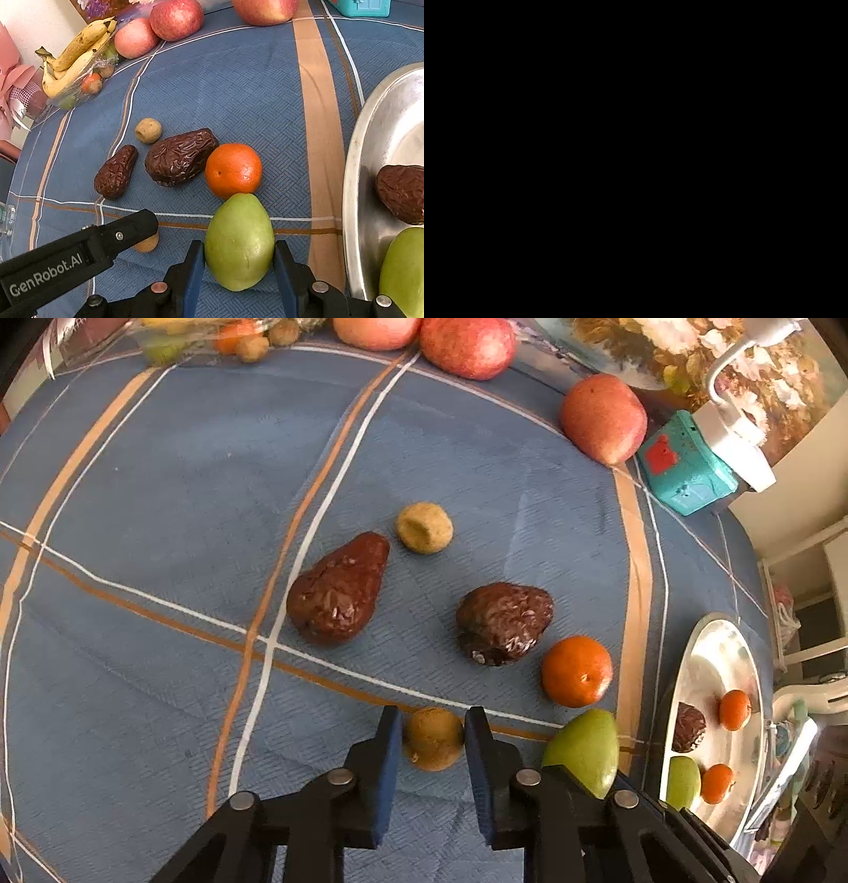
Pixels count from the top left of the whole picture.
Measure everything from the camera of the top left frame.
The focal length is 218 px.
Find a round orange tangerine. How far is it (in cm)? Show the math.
Pixel: (233, 170)
Opposite edges: (205, 176), (261, 163)
Apparent size = √((261 − 205)² + (176 − 163)²) = 57 px
Physical size ≈ 3.5 cm
Distance from the camera = focal length × physical size / apparent size = 218 × 3.5 / 57 = 13.4 cm
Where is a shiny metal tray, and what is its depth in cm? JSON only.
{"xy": [355, 166], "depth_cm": 9.4}
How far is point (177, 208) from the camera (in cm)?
15.6
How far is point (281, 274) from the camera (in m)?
0.09
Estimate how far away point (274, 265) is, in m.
0.11
